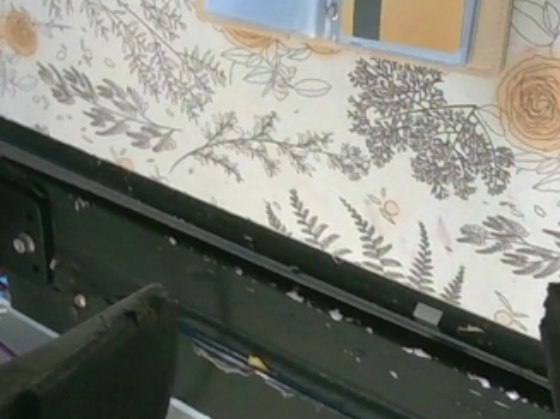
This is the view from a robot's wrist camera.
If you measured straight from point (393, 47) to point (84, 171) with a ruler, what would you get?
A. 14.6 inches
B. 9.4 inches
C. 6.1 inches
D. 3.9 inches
B. 9.4 inches

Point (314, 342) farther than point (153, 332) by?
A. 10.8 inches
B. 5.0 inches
A. 10.8 inches

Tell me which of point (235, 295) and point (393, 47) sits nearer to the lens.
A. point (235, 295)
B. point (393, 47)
B. point (393, 47)

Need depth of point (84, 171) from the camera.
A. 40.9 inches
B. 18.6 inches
B. 18.6 inches

